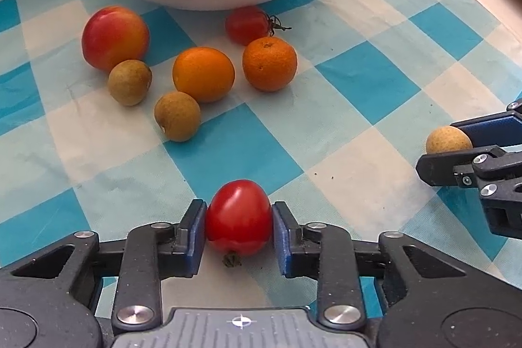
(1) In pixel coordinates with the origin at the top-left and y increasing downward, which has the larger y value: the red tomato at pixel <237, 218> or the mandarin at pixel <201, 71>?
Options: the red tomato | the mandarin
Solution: the red tomato
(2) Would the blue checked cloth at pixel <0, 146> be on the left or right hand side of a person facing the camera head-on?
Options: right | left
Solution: right
